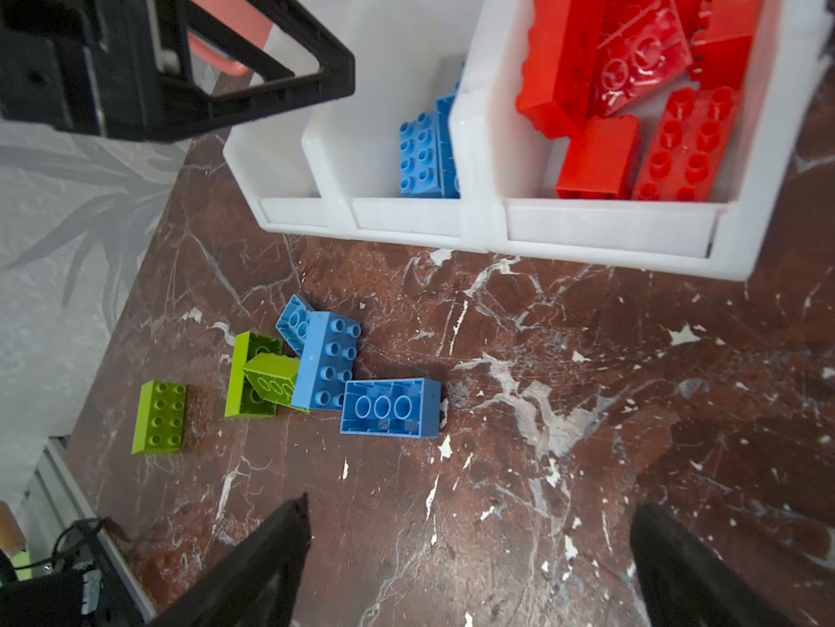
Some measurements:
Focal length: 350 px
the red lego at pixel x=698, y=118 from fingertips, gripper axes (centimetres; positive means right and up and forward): 11.7, 9.0, 13.2
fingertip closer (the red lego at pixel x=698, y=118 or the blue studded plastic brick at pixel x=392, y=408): blue studded plastic brick
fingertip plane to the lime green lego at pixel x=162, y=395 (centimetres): 22.7
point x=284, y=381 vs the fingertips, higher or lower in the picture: higher
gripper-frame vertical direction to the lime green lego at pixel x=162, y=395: down
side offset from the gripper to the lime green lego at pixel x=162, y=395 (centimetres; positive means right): -30.2
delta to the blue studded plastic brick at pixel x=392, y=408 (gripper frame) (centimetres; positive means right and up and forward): -4.2, -5.8, 10.9
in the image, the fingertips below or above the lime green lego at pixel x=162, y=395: below
